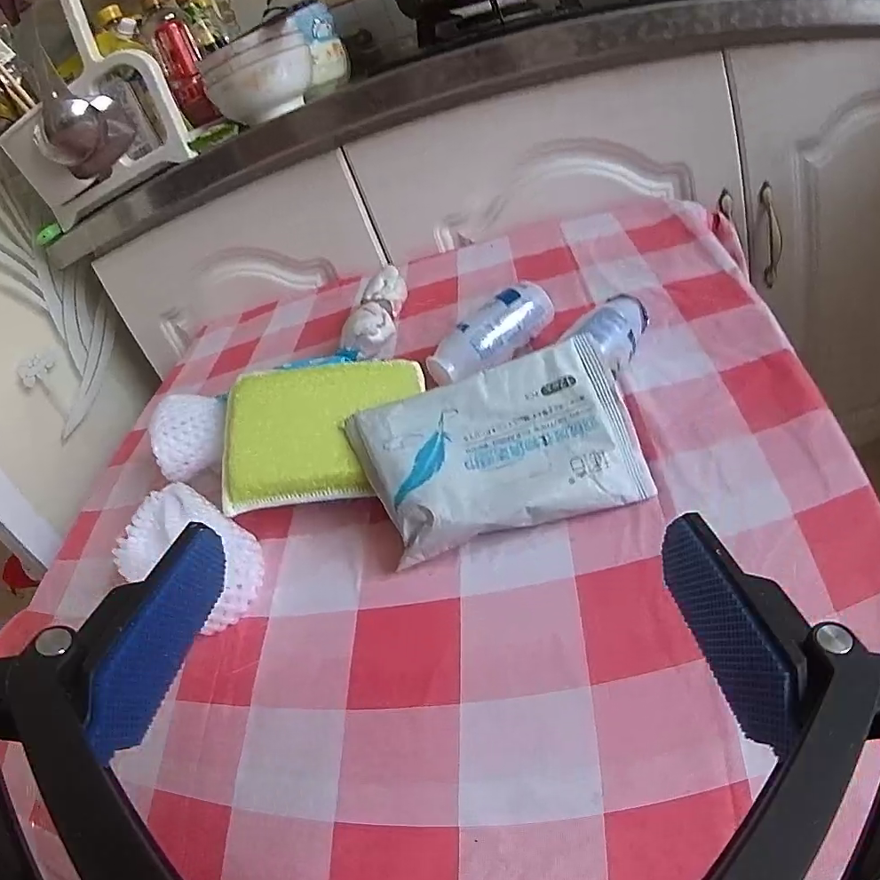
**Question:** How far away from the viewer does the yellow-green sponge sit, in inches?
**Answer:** 11.9

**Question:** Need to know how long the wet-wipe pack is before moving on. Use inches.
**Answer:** 5.3

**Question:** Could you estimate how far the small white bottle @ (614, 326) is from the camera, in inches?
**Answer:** 12.2

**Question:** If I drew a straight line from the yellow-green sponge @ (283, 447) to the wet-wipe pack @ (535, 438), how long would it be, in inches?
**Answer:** 5.6

